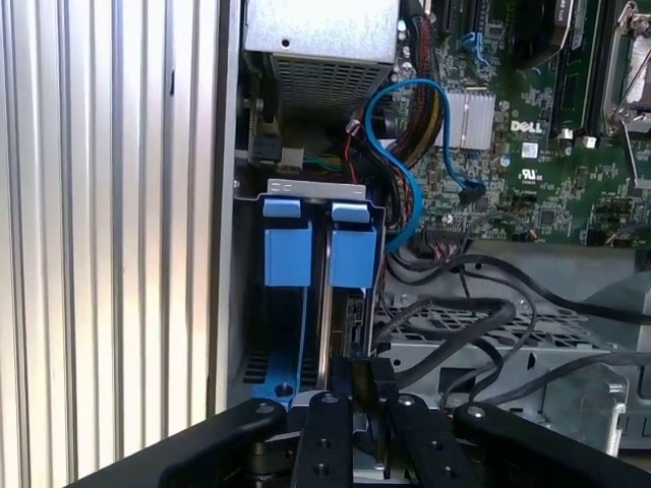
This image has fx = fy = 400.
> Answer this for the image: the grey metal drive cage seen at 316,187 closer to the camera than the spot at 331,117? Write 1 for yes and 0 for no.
1
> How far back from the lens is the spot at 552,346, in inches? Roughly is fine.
Its depth is about 10 inches.
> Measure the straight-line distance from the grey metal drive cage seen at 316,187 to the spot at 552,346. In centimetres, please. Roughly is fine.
Best guess: 20 centimetres.
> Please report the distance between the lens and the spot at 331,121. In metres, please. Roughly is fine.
It's about 0.29 metres away.
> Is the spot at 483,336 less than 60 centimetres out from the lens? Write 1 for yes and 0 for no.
1
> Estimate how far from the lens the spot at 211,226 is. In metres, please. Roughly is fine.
Somewhere near 0.34 metres.
